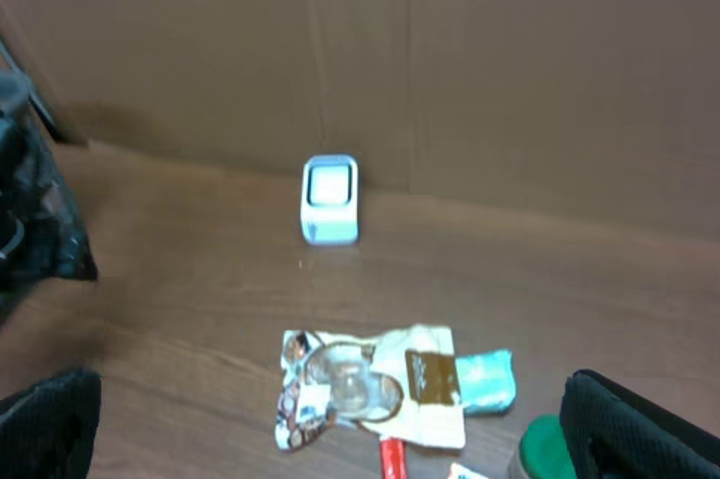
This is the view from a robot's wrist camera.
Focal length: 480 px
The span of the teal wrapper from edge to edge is 0.06 meters.
